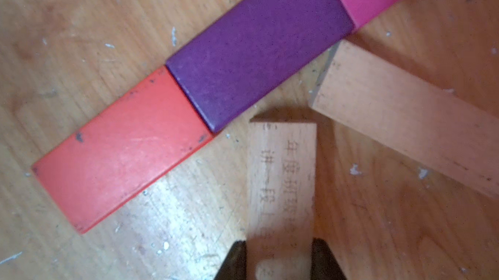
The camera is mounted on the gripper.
Prompt: Alignment to the red block at 150,130, two components please: lateral and vertical. Answer in inches. Roughly is fine. Reply in plain English.
Response: Correction is 2 inches to the left and 2 inches up.

Prompt: Identify whether the plain lettered block at 368,95 is left or right of the gripper in the image. Reply in plain English.
Response: I'd say right.

Prompt: What is the depth gap between the gripper fingertips and the purple block at 280,27, along the approach direction only? Answer in inches. Roughly is fine. Reply in plain English.
Response: About 1 inch along the axis.

Prompt: With depth held fixed, what translation aligns the gripper with the purple block at 280,27? Answer in inches. Roughly is fine. Reply in plain English.
Response: 0 inches to the left and 3 inches up should do it.

Prompt: how far is the plain lettered block at 368,95 off the gripper line vertically in the hand cam
Answer in inches. Roughly is fine. Reply in plain English.
Response: Estimate: 2 inches up.

